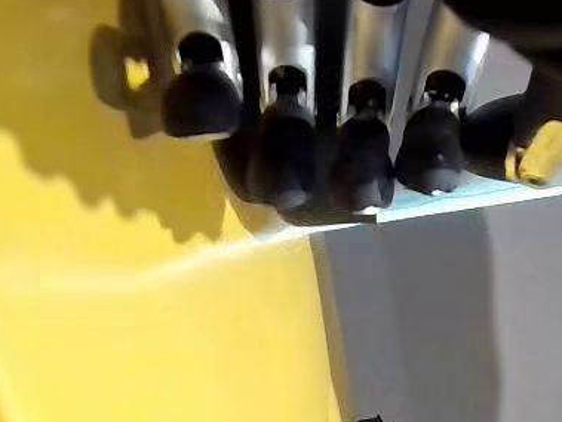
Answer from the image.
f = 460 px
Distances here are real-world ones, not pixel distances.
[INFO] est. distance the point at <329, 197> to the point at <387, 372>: 729 millimetres
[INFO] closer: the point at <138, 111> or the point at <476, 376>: the point at <138, 111>
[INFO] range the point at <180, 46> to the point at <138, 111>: 19 millimetres
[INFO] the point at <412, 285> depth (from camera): 721 millimetres
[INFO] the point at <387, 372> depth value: 750 millimetres
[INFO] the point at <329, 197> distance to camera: 98 millimetres
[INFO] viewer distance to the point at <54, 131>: 69 millimetres
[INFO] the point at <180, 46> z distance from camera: 85 millimetres
